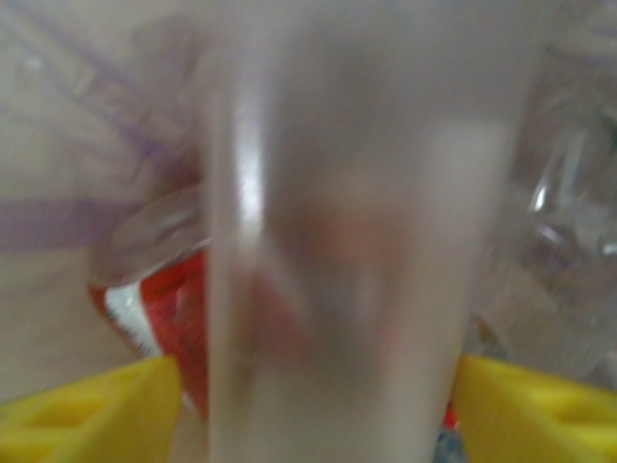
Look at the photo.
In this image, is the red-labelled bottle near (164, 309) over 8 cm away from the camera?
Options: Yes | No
Yes
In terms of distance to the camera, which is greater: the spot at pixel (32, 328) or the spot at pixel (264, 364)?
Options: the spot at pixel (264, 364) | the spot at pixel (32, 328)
the spot at pixel (32, 328)
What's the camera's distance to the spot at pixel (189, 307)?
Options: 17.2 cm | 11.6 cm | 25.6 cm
11.6 cm
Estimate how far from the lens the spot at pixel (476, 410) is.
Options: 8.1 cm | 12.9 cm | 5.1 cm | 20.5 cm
8.1 cm
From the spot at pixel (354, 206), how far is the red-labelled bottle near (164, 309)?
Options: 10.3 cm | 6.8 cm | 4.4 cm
6.8 cm
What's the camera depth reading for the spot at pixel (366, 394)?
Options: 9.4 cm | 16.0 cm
9.4 cm
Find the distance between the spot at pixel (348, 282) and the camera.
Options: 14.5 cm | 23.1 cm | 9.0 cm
9.0 cm
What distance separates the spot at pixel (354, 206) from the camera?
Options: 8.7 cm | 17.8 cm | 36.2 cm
8.7 cm
